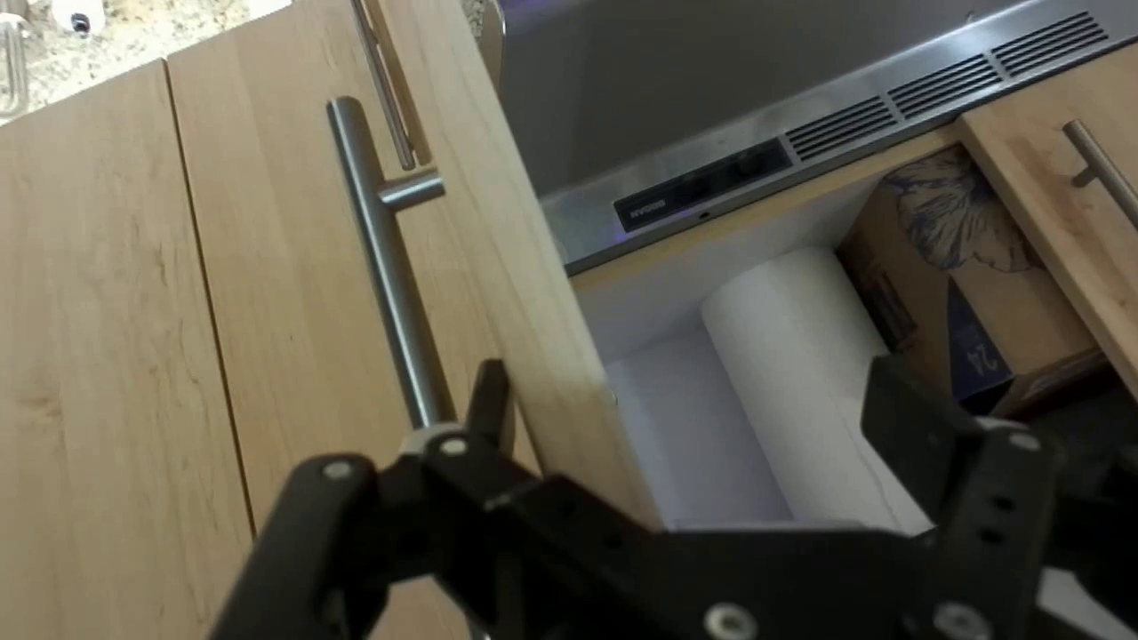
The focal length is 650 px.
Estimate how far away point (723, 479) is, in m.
0.714
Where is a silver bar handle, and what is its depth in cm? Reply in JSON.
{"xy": [1100, 170], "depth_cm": 46.5}
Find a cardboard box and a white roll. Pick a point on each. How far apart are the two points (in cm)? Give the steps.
Cardboard box: at (962, 296), depth ≈ 50.6 cm
White roll: at (796, 339), depth ≈ 63.0 cm
Offset across the image ≈ 9.4 cm
Depth offset = 63.0 - 50.6 = 12.4 cm
Total distance = √(offset across the image² + depth offset²) = √(9.4² + 12.4²) = 15.6 cm
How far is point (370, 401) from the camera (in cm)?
51.9
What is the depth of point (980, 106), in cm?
52.2
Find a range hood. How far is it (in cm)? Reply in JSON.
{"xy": [685, 103], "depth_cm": 50.8}
